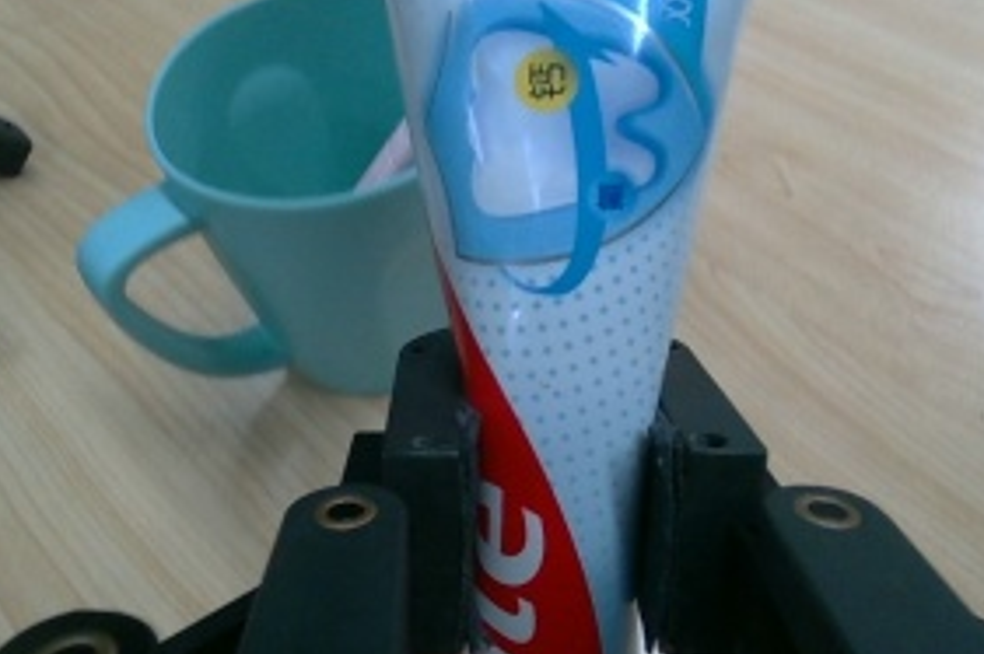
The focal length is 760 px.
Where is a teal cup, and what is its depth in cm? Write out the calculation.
Location: (274, 103)
Edges: (210, 23), (277, 370)
Size in the image = √((277 - 210)² + (370 - 23)²) = 353 px
Actual size ≈ 10.2 cm
Depth = focal length · actual size / size in the image = 760 · 10.2 / 353 = 22.0 cm
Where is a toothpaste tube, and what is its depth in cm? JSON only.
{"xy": [569, 22], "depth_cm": 6.5}
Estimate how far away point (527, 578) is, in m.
0.081
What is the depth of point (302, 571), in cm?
6.0
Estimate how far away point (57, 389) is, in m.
0.263
